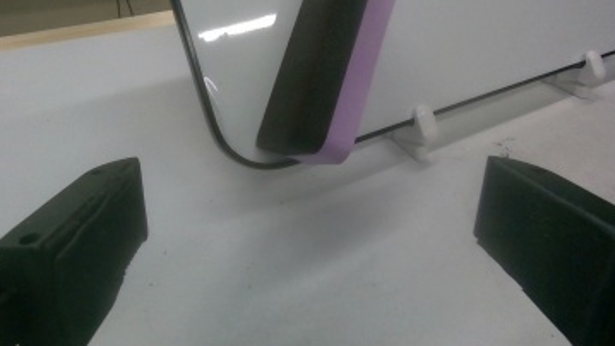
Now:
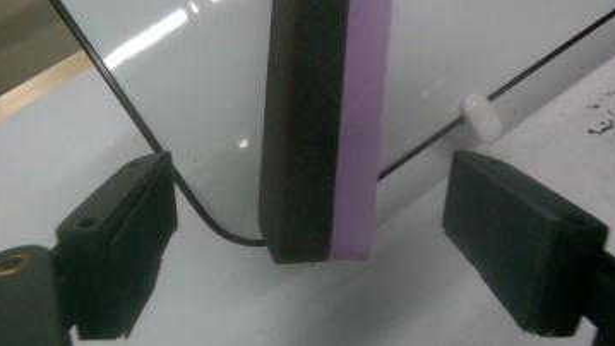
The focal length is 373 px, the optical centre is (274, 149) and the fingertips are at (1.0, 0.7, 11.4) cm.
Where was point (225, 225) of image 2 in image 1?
[229, 140]
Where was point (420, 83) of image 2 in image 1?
[390, 85]
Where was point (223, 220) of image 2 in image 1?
[229, 136]
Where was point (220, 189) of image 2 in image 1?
[233, 111]
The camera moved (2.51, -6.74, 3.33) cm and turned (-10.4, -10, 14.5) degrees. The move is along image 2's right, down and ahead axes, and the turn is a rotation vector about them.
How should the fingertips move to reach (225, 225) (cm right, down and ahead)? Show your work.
In image 1: (229, 140)
Lens distortion: small
Corrected for the turn = (229, 140) rotated by (10.4, 10, -14.5) degrees = (284, 76)
Parallax in y = 76 - 225 = -149 px
Pixels from centre = 76 - 149 = -73 px
Depth = (focal length * move down - pixels from centre * move ahead) / parallax = (373 * (-6.74) - (-73) * 3.33) / (-149) = (-2514.02 - (-243.09)) / (-149) = -2270.93 / (-149) = 15.2 cm
Right of the camera = (x - centre x) * depth / focal length = (225 - 274) * 15.2 / 373 = -2.0 cm
Down from the camera = (y - centre y) * depth / focal length = (225 - 149) * 15.2 / 373 = 3.1 cm
Offset = (right, down, depth) - fingertips = (-2.0, 3.1, 15.2) - (1.0, 0.7, 11.4) = (-3.0, 2.4, 3.8) cm
Would the fingertips close on that exact spot? no
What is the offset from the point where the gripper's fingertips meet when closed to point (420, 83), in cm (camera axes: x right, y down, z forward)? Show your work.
In image 1: (390, 85)
Lens distortion: small
Corrected for the turn = (390, 85) rotated by (10.4, 10, -14.5) degrees = (443, -35)
Parallax in y = -35 - 83 = -118 px
Pixels from centre = -35 - 149 = -184 px
Depth = (focal length * move down - pixels from centre * move ahead) / parallax = (373 * (-6.74) - (-184) * 3.33) / (-118) = (-2514.02 - (-612.72)) / (-118) = -1901.3 / (-118) = 16.1 cm
Right of the camera = (x - centre x) * depth / focal length = (420 - 274) * 16.1 / 373 = 6.3 cm
Down from the camera = (y - centre y) * depth / focal length = (83 - 149) * 16.1 / 373 = -2.8 cm
Offset = (right, down, depth) - fingertips = (6.3, -2.8, 16.1) - (1.0, 0.7, 11.4) = (5.3, -3.5, 4.7) cm
Would the fingertips close on that exact spot? no
